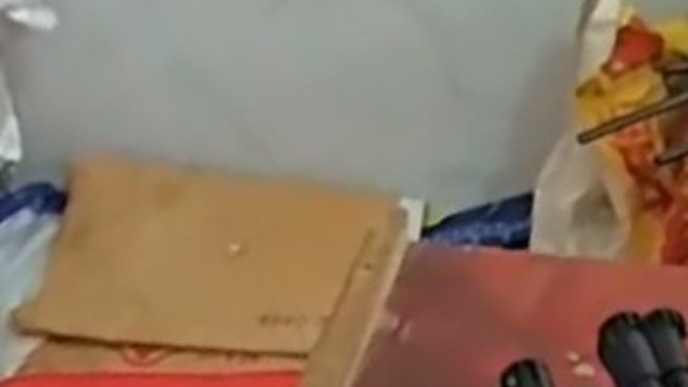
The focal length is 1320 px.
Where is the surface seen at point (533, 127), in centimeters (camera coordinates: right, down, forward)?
(21.7, -7.5, 150.4)

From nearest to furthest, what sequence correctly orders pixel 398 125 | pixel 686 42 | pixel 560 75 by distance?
pixel 686 42 < pixel 560 75 < pixel 398 125

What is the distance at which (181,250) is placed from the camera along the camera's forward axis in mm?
1550

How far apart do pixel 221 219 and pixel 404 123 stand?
25.2 cm

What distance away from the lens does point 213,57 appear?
154.8cm

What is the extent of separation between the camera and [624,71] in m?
1.204

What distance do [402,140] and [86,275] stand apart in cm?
40.8

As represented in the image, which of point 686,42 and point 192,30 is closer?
point 686,42

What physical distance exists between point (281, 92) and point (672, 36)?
20.63 inches

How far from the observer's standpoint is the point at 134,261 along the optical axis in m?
1.529

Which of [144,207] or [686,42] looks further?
[144,207]

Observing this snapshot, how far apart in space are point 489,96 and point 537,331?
3.030 feet

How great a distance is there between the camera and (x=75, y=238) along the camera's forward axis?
4.983ft

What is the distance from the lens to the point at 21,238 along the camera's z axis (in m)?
1.474

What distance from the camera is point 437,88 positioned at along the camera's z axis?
159.3 centimetres

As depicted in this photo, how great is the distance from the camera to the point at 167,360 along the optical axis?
1.360m

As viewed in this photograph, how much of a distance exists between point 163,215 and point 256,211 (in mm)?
107

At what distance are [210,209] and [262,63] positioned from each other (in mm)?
180

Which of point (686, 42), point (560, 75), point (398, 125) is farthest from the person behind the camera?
point (398, 125)

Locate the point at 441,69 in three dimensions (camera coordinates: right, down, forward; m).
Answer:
(0.117, -0.148, 1.574)

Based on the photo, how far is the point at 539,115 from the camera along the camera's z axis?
149.4 cm

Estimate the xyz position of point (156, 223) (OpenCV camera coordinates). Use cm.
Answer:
(-21.3, 3.4, 154.4)
